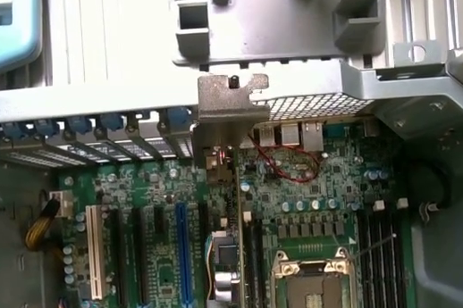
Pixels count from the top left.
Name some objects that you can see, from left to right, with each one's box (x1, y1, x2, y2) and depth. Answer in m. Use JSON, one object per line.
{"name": "black cable bundle", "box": [25, 198, 61, 251], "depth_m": 0.267}
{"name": "thin red wire", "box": [249, 136, 320, 184], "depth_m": 0.322}
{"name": "black cable bundle", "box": [397, 158, 454, 210], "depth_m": 0.309}

